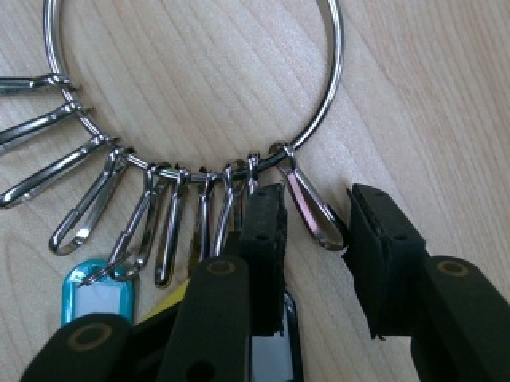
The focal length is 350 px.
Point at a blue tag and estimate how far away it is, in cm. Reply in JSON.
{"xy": [98, 293], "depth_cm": 10.8}
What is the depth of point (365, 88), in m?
0.111
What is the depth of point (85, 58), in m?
0.103
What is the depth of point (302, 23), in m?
0.107
